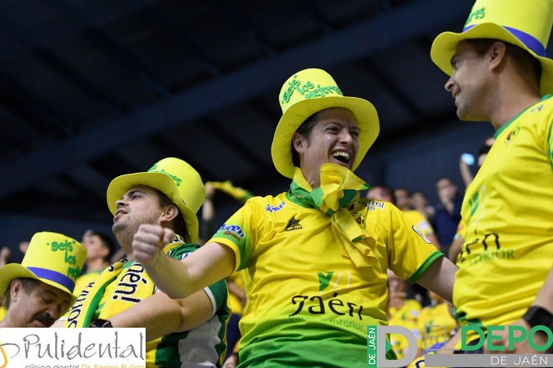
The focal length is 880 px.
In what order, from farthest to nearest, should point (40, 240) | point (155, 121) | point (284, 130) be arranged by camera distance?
point (155, 121) → point (40, 240) → point (284, 130)

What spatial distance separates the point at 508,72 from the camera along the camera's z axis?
8.30 ft

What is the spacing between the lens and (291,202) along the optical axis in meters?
3.23

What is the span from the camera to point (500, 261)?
2.22 m

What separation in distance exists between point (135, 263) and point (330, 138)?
0.93m

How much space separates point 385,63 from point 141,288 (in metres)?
9.51

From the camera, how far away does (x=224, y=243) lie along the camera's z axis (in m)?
2.96

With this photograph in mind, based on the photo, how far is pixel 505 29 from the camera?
8.25 feet

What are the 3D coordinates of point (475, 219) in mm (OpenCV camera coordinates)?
(543, 97, 2387)

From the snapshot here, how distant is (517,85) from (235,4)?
891 cm

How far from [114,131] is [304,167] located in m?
10.1

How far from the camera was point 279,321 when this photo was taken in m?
2.91

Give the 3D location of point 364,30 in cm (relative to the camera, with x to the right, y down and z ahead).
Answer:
(116, -204, 1155)

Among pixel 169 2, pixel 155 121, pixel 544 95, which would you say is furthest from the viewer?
pixel 155 121

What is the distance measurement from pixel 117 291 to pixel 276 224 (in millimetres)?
711

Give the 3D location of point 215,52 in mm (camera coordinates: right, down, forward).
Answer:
(-854, -1835, 12201)

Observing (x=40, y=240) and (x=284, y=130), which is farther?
(x=40, y=240)

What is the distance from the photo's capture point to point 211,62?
12.4 metres

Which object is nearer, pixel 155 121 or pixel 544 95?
pixel 544 95

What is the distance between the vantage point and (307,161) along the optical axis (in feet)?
11.0

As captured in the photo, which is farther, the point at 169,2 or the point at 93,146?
the point at 93,146

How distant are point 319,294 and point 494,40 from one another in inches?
39.6

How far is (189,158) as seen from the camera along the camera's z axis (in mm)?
14021
